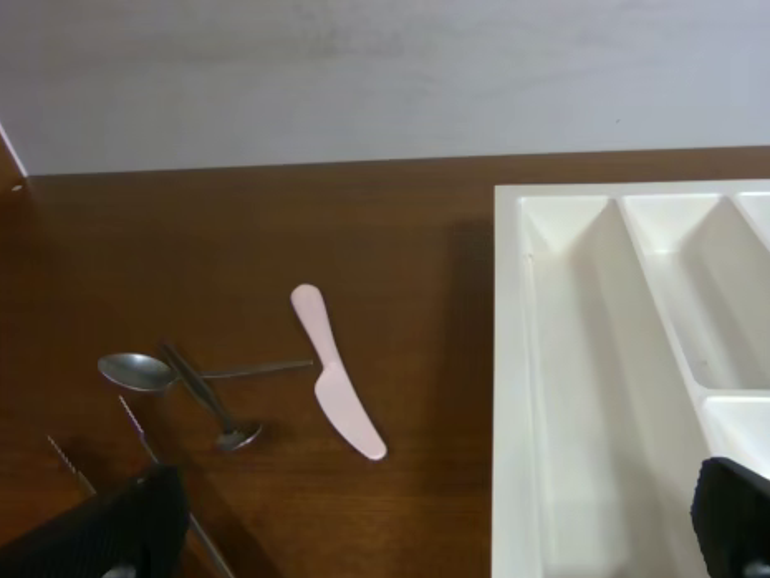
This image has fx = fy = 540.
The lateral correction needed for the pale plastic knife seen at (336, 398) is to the left.
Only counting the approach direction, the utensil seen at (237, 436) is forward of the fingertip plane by 16.7 cm.
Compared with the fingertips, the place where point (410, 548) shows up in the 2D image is lower.
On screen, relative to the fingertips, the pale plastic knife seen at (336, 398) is higher.
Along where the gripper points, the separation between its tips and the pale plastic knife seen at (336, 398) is 19.2 cm.
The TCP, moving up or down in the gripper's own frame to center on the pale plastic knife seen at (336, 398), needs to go 12.3 cm down.
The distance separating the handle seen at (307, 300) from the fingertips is 32.5 cm.
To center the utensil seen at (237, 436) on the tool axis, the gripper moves 11.7 cm left and 13.0 cm down.
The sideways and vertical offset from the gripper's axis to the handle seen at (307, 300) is 10.3 cm left and 10.6 cm down.
